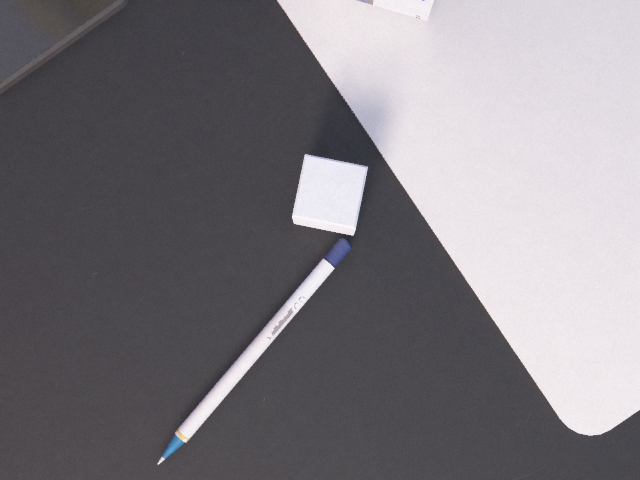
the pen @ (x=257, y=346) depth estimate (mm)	396
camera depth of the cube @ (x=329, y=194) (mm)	382
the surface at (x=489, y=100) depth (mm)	412
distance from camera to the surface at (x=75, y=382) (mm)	402
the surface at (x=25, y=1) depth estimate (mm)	411
